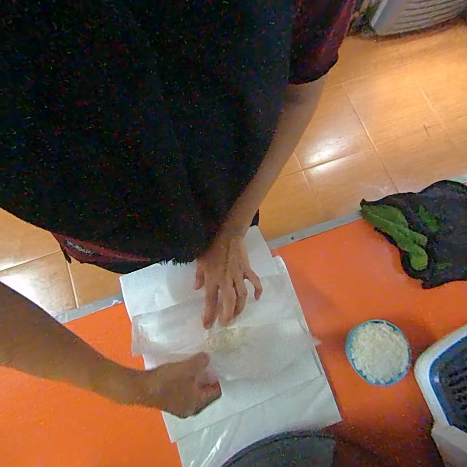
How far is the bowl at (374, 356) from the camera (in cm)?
42.3
